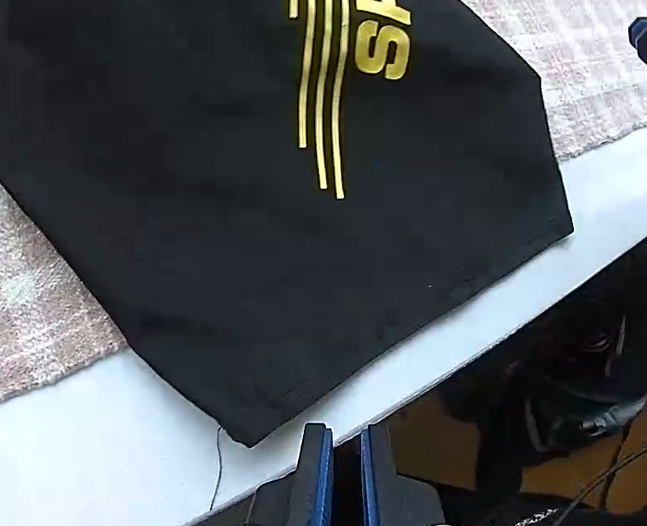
The distance of the surface at (390, 333) from the surface at (552, 203) is about 4.5 in.
The scene depth at the surface at (390, 333) is 7.7 in.
The distance from the surface at (250, 25) to the surface at (69, 333) is 5.4 in.
Looking through the camera, the surface at (250, 25) is about 7.5 in away.
Between the surface at (552, 203) and the surface at (355, 40), the one lying at greater depth is the surface at (552, 203).
